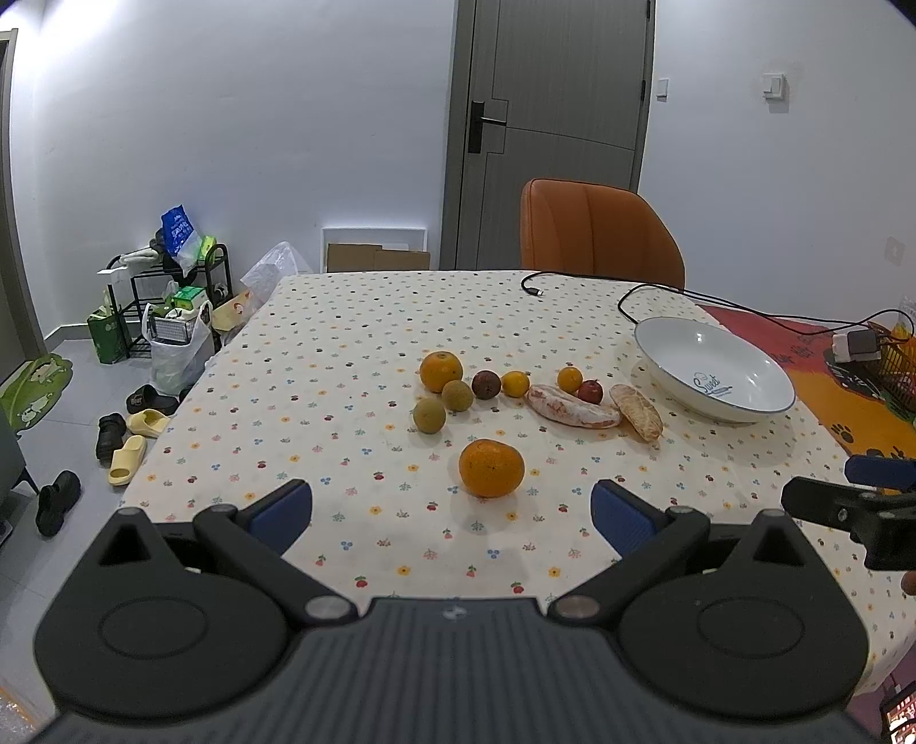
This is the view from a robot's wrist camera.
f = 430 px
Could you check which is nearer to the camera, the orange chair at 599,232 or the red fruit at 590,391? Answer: the red fruit
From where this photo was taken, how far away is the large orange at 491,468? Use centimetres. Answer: about 27.3 centimetres
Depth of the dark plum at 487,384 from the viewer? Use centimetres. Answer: about 37.9 centimetres
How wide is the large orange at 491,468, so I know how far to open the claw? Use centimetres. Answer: about 4.5 centimetres
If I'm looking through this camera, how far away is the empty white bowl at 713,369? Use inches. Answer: about 18.1 inches
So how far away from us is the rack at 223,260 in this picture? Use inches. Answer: about 66.8 inches
